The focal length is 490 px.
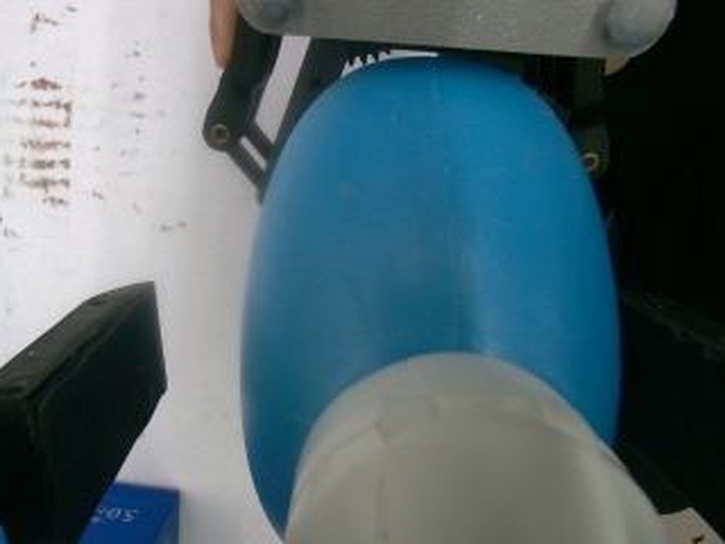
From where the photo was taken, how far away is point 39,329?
31.0cm

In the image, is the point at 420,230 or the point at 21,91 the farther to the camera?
the point at 21,91

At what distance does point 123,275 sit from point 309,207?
0.854 feet

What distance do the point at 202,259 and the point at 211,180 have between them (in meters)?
0.051

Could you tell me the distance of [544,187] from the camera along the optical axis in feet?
0.313

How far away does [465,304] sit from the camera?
0.067m

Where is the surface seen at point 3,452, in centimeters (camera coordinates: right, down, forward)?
(-4.5, 2.3, 5.8)

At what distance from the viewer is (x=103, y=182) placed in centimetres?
29.5

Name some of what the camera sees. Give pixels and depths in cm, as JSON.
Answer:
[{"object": "small blue cardboard box", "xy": [125, 515], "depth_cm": 32.0}]

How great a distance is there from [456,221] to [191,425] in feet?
1.032

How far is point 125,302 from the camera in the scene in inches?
3.31

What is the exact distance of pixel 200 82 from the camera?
290 mm

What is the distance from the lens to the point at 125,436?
0.271 feet

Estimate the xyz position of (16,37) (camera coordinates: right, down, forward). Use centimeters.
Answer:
(-20.5, -13.9, 27.6)

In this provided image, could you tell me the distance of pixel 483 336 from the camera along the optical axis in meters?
0.067

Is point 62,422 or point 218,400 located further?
point 218,400

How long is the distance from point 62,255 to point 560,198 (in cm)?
30.8
